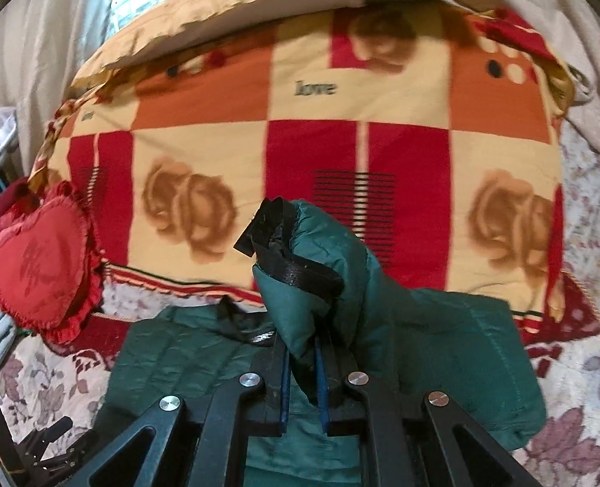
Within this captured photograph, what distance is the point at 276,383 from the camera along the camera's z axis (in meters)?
0.07

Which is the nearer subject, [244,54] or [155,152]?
[244,54]

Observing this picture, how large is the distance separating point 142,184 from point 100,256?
0.690 ft

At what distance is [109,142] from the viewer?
1.284ft

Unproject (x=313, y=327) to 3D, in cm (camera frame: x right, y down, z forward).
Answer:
(0.5, 3.2, 9.4)

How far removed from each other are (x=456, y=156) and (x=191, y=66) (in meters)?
0.42

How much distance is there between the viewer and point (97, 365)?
0.36 meters

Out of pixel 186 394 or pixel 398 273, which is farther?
pixel 398 273

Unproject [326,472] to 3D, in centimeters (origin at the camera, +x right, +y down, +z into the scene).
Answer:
(2.8, 22.2, 17.8)

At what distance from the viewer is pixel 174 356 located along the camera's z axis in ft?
0.97

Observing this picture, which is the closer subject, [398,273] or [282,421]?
[282,421]

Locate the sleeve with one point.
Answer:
(315, 267)

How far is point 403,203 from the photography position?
33.6cm

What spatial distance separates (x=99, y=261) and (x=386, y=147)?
0.59 metres

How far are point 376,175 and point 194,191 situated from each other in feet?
0.92

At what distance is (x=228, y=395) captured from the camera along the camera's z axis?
63 millimetres

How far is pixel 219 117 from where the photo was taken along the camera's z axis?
1.150 feet

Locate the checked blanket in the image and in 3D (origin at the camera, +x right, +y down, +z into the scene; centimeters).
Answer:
(315, 150), at (2.1, -13.0, 34.5)

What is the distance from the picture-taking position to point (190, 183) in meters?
0.39
